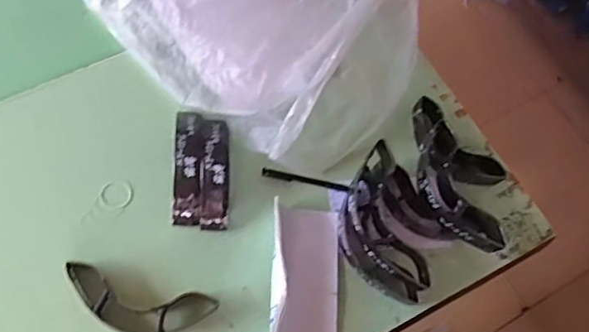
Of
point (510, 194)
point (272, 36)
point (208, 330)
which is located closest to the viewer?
point (208, 330)

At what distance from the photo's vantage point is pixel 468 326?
59.25 inches

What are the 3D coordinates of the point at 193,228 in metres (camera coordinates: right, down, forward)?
(-0.137, 0.082, 0.661)

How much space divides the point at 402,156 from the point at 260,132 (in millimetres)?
223

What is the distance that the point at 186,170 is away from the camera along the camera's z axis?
0.637 metres

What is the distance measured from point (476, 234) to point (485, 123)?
55.14 inches

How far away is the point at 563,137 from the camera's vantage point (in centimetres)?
180.8

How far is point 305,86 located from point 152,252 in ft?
0.939

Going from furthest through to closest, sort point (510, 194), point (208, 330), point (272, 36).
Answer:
point (510, 194), point (272, 36), point (208, 330)

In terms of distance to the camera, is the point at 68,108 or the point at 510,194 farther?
the point at 510,194

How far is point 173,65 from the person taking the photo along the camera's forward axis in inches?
28.20

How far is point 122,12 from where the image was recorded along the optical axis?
2.380ft

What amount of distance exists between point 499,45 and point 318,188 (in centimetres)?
132.4

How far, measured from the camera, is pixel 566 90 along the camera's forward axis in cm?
175.7

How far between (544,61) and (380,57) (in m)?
1.189

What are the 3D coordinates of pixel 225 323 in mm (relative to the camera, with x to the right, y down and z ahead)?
(-91, 199, 638)

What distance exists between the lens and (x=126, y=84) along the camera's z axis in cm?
71.4

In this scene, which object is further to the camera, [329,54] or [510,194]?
[510,194]

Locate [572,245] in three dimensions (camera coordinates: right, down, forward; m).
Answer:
(0.896, 0.268, 1.889)

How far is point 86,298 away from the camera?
1.944 feet

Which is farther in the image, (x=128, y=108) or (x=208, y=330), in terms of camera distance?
(x=128, y=108)

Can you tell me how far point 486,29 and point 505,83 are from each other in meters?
0.192

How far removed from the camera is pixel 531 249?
2.503 ft
